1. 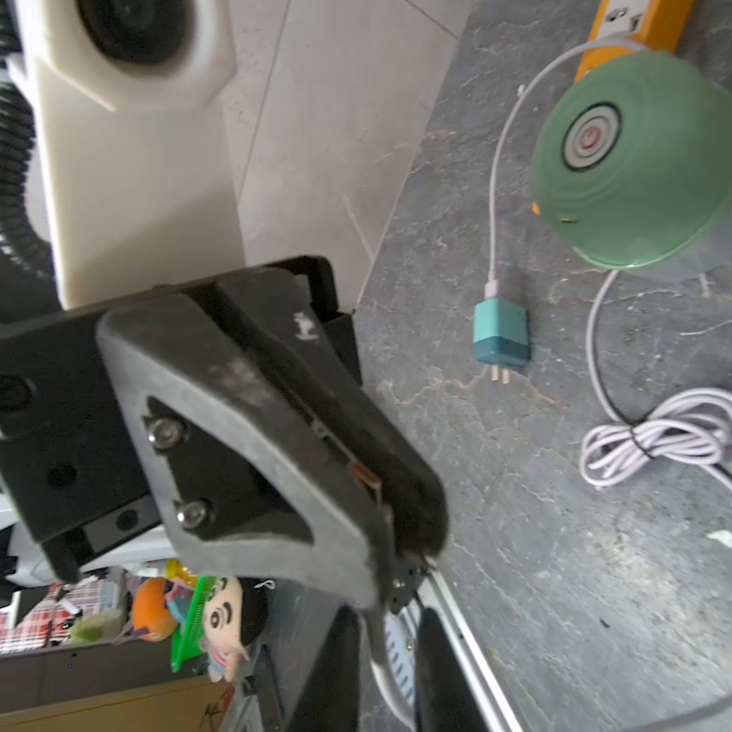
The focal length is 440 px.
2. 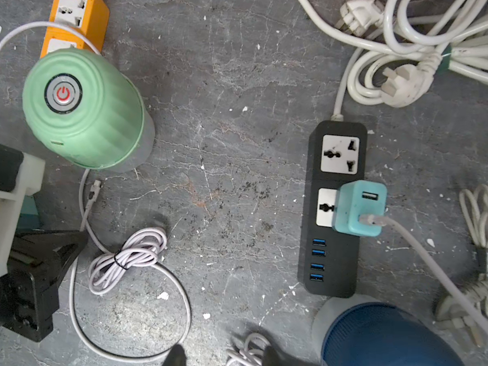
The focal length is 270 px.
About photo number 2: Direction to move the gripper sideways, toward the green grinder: left.
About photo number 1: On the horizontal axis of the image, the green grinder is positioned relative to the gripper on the right.
